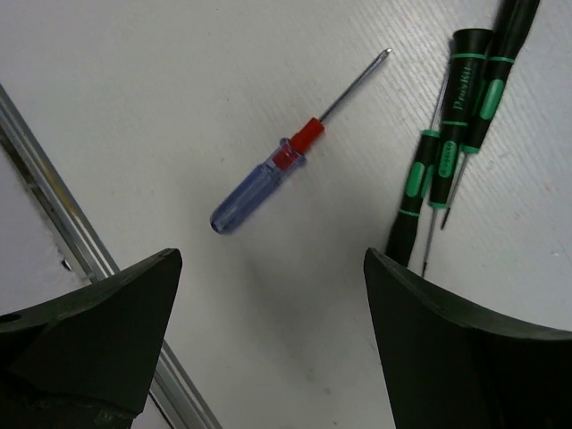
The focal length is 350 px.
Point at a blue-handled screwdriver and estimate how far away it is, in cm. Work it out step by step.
Pixel: (266, 176)
Edge pixels: (217, 231), (388, 48)
Size in the image = sqrt((388 - 217)^2 + (231 - 48)^2) = 250 px
Actual size: about 16.0 cm
Distance from the camera = focal length * actual size / size in the image = 350 * 16.0 / 250 = 22.4 cm
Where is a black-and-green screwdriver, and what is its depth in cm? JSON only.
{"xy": [497, 66], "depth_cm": 18.4}
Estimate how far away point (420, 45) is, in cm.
20.2
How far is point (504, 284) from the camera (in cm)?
21.7
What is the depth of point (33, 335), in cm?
6.4
